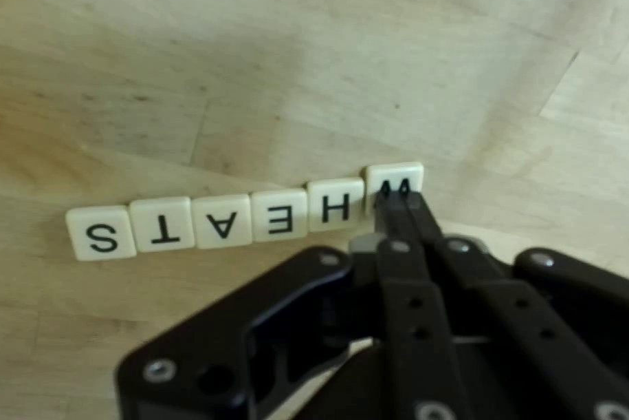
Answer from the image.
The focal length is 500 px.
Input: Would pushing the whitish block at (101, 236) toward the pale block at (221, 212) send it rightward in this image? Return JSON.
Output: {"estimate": "yes"}
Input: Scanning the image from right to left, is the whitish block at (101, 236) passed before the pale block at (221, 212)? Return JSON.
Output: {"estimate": "no"}
